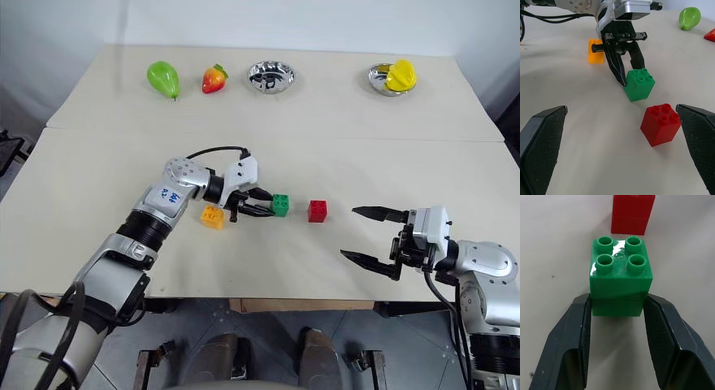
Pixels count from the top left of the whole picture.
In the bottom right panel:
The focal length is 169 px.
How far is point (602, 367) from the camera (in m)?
0.099
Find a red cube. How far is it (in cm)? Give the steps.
Location: (632, 211)
Opposite edges: (612, 208), (651, 210)
Span in the image = √((651 - 612)² + (210 - 208)²) = 39 px
True span ≈ 3.4 cm
Depth = focal length × true span / span in the image = 169 × 3.4 / 39 = 14.7 cm
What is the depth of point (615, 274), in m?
0.088
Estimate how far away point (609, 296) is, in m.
0.097
